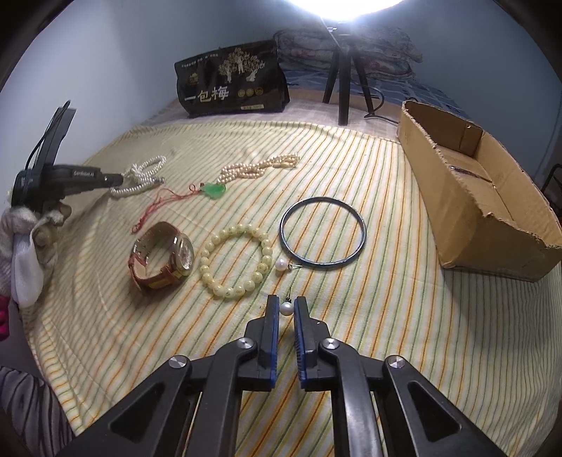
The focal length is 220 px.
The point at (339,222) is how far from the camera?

About 17.4 centimetres.

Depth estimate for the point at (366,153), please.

About 24.0 centimetres.

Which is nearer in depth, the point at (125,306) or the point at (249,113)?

The point at (125,306).

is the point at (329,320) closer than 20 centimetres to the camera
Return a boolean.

True

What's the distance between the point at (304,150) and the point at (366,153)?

About 7.9 centimetres.

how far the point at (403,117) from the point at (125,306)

About 36.2 centimetres.

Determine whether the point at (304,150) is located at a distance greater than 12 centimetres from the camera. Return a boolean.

True

